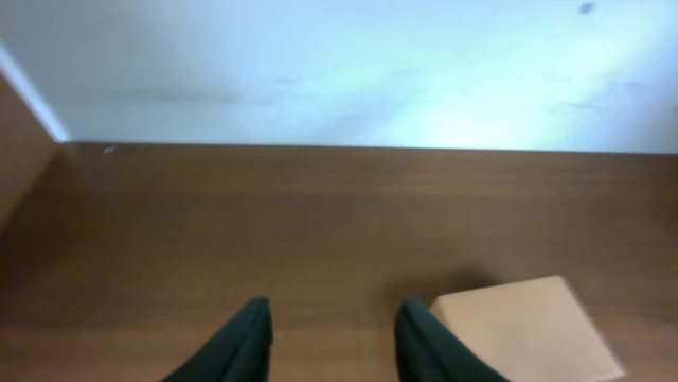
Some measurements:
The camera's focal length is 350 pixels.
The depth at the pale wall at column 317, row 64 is 65.9 centimeters.
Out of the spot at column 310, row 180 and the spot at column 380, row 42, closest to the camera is the spot at column 380, row 42.
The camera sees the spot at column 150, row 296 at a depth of 55.7 centimeters.
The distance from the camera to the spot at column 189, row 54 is 63.7 centimeters.
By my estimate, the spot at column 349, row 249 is 63.6 centimeters from the camera.
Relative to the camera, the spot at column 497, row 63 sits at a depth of 66.7 centimeters.
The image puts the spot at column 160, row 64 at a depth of 65.0 centimeters.
